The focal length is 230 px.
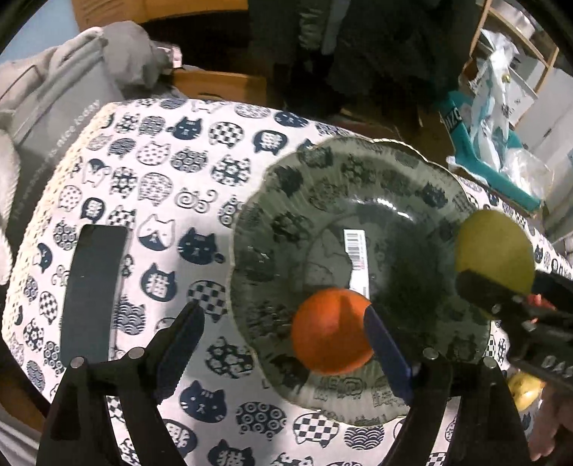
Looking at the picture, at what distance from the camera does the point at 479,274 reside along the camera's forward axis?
4.03 inches

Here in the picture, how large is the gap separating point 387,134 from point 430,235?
503 mm

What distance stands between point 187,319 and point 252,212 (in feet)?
0.451

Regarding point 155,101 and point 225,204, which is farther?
point 155,101

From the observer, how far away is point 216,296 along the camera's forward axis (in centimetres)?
19.3

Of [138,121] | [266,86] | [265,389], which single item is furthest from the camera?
[266,86]

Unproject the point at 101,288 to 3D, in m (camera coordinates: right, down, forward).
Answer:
(-0.178, 0.051, 0.167)

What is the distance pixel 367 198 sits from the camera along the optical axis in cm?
23.6

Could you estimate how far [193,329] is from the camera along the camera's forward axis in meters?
0.093

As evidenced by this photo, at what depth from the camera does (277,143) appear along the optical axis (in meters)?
0.242

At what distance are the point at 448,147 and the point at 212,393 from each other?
0.574 meters

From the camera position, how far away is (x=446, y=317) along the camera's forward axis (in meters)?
0.183

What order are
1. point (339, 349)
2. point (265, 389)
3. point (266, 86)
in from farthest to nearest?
point (266, 86) > point (265, 389) > point (339, 349)

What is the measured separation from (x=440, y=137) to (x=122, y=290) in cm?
63.4

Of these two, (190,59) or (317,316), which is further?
(190,59)

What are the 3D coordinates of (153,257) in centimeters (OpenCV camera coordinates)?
(-12.8, 2.3, 19.7)

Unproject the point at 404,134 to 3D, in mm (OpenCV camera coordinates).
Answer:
(351, -296, 582)

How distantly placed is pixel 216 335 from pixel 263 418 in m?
0.084

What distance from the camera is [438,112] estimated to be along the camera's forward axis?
42.0cm

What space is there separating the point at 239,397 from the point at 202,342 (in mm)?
57

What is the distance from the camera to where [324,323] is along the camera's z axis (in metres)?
0.138

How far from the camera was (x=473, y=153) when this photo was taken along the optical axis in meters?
0.323
